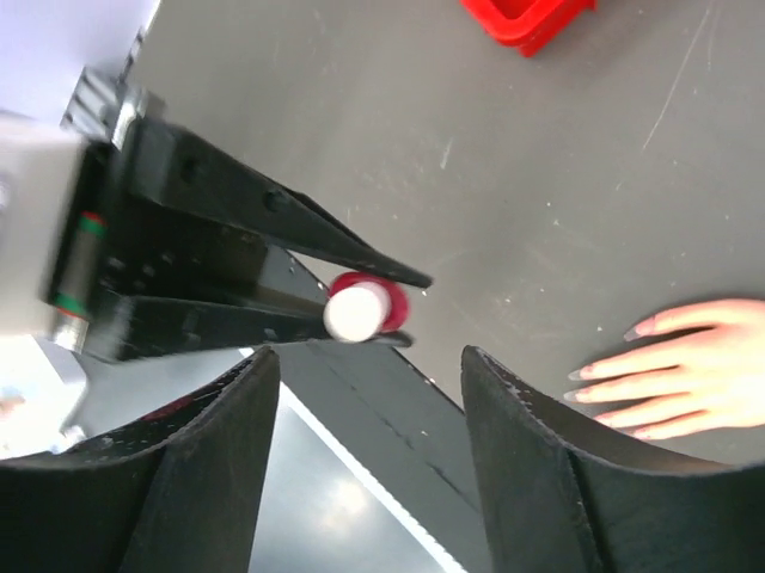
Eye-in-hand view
Query: Quick check: width of the white cap seen at (356, 310)?
Result: 25 mm
Query: How far is the white cap seen at (356, 310) from where the picture was taken?
Result: 166 mm
